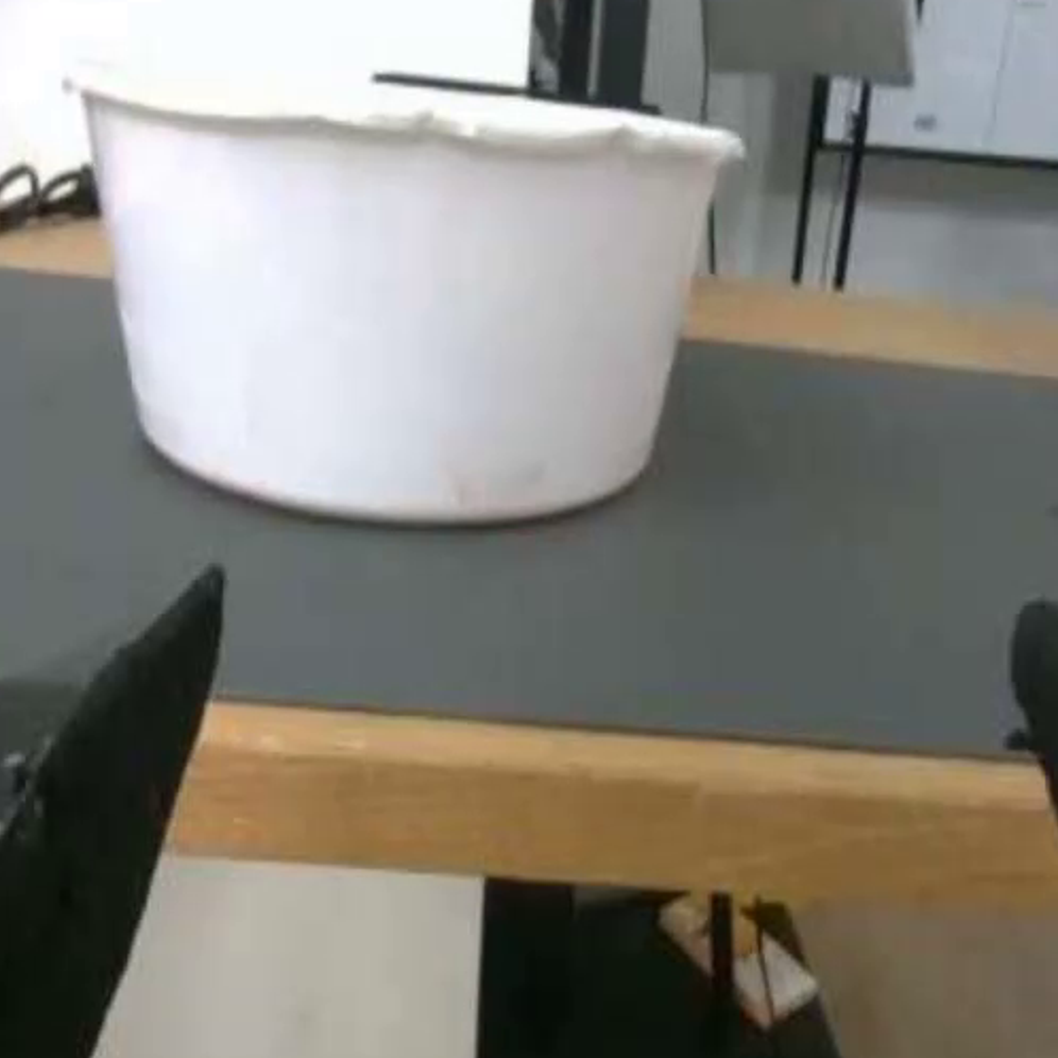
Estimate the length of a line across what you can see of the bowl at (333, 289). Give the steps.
True size ≈ 18.8 cm
Edges: (113, 267), (686, 326)
Size in the image = sqrt((686 - 113)^2 + (326 - 267)^2) = 576 px
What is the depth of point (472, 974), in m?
1.083
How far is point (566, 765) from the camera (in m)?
0.238
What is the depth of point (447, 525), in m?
0.332
